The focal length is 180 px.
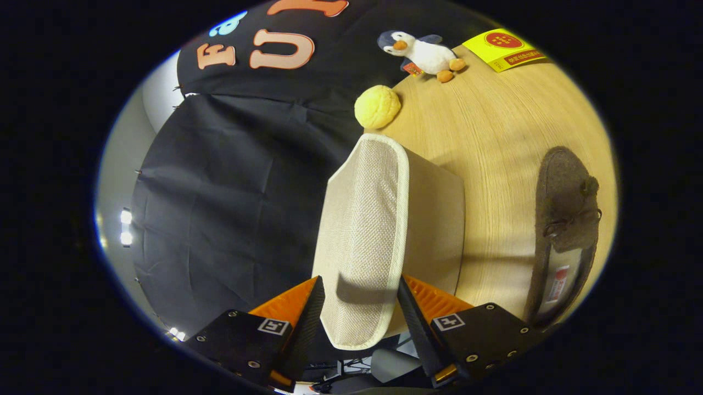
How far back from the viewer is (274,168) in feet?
3.058

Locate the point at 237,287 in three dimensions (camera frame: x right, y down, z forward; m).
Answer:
(-0.631, 0.504, 0.707)

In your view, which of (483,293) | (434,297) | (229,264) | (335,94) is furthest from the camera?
(335,94)

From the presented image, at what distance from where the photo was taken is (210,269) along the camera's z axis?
66.1 centimetres

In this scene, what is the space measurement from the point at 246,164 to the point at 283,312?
1.033m

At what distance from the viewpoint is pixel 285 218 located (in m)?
0.909

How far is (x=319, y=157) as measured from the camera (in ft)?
3.571

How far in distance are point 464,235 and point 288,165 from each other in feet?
3.153

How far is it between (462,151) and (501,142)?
3.73 inches

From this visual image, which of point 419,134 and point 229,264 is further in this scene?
point 229,264

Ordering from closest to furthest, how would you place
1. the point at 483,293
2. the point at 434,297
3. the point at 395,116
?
1. the point at 434,297
2. the point at 483,293
3. the point at 395,116

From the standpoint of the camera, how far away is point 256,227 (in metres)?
0.832

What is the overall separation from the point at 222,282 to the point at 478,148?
1.198 metres

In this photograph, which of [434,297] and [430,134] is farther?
[430,134]

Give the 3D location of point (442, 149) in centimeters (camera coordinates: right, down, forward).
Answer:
(20.0, -14.7, 36.7)

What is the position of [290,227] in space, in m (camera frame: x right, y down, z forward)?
(-0.348, 0.143, 0.910)

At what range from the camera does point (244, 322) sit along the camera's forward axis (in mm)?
57

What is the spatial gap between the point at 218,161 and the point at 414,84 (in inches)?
42.41

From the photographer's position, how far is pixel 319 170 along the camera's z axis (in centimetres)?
106.8

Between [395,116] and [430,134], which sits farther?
[395,116]

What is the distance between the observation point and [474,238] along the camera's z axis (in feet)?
0.879

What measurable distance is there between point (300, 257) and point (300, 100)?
1111mm

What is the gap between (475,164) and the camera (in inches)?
11.25
